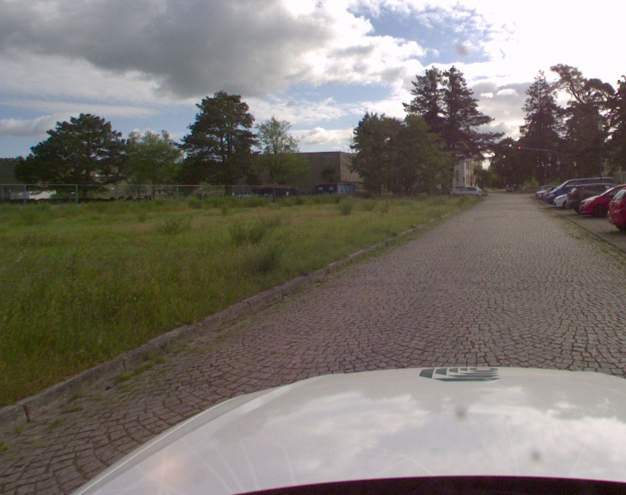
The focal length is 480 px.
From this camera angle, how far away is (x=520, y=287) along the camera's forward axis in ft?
20.9

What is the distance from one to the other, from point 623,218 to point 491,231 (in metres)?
4.05

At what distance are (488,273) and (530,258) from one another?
1.70 metres

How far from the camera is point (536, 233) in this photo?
12.9 meters

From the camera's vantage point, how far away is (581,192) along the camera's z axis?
2137cm

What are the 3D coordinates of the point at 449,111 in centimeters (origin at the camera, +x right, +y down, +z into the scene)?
(2147, -2001, 6827)

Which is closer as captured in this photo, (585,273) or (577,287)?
(577,287)

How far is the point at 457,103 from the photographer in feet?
223

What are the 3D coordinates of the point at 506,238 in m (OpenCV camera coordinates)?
(5.39, -0.15, 12.13)

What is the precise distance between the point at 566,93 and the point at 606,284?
2635 inches

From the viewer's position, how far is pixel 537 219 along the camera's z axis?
18861 millimetres

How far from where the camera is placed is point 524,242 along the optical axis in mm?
11088

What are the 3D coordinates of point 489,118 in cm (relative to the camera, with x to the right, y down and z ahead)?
(2952, -2036, 7171)

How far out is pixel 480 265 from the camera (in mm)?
8387

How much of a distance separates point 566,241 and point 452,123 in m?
61.7

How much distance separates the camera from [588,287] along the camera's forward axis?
613 centimetres

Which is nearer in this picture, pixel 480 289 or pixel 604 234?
pixel 480 289

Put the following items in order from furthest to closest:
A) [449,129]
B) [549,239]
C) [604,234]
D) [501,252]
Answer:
1. [449,129]
2. [604,234]
3. [549,239]
4. [501,252]

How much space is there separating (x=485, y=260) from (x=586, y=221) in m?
11.2

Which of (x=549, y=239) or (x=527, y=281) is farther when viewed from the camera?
(x=549, y=239)

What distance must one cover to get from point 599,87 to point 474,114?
2494 cm

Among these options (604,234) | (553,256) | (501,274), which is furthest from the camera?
(604,234)

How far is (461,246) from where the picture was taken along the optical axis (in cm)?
1127
